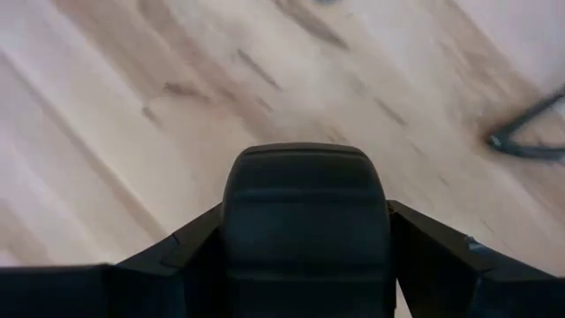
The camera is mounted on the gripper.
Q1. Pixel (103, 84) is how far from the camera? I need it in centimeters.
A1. About 18.7cm

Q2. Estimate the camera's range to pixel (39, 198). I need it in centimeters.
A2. About 20.1cm

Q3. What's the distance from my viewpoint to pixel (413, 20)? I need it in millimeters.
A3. About 160mm

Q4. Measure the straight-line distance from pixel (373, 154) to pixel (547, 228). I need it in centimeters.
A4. About 10.6cm

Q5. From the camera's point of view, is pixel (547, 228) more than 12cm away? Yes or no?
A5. Yes

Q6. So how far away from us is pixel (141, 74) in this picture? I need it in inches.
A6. About 7.2in

